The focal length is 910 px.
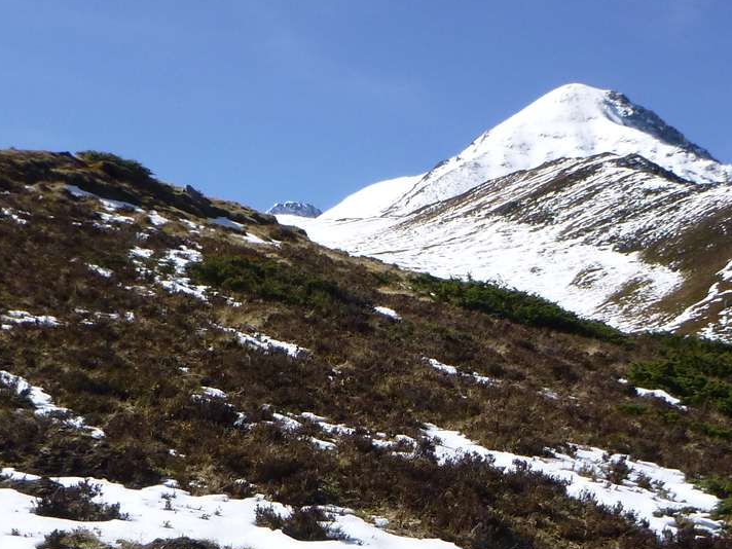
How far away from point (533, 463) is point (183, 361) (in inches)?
280

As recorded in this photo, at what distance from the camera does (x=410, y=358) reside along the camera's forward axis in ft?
71.3

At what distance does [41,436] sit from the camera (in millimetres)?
13061

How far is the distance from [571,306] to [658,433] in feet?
160

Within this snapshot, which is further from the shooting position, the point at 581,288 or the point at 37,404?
the point at 581,288

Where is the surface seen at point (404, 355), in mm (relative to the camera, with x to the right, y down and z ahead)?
(969, 1998, 21941)

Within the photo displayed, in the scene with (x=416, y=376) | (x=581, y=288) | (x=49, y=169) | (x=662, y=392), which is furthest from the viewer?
(x=581, y=288)

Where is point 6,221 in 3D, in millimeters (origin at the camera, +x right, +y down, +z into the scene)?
(-10431, -1429, 27723)

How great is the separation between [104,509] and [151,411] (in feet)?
13.4

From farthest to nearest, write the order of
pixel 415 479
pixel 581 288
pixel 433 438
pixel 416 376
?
1. pixel 581 288
2. pixel 416 376
3. pixel 433 438
4. pixel 415 479

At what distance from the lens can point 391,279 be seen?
3485 centimetres

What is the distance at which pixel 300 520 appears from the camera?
1125 centimetres

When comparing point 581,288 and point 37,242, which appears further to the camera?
point 581,288

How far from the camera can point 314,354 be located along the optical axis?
20.6 m

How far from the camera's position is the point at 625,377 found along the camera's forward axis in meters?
24.8

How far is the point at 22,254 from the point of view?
24351 mm

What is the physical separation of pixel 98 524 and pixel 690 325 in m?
50.9

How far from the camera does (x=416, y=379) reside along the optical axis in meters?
19.8

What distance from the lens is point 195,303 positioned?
75.6 ft

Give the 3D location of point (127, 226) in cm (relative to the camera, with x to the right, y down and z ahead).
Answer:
(-782, -147, 3120)

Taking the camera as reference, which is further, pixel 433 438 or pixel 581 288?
pixel 581 288

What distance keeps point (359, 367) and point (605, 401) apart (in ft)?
20.2

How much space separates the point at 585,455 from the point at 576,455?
0.76 ft
